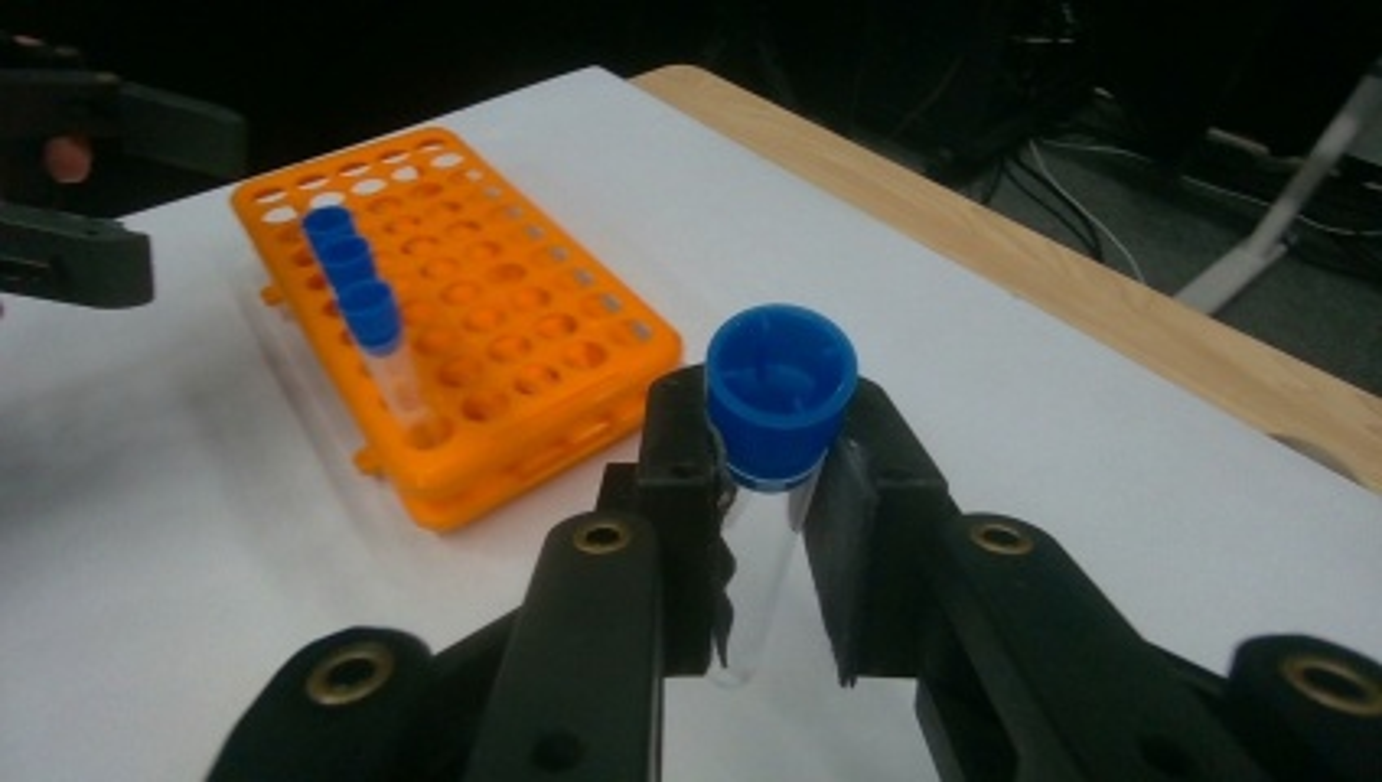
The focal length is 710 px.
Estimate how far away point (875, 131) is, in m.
1.536
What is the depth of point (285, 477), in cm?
30.3
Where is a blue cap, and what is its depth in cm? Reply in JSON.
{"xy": [780, 392], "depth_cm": 8.8}
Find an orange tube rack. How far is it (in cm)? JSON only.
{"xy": [539, 327], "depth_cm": 30.2}
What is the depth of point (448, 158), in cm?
41.7
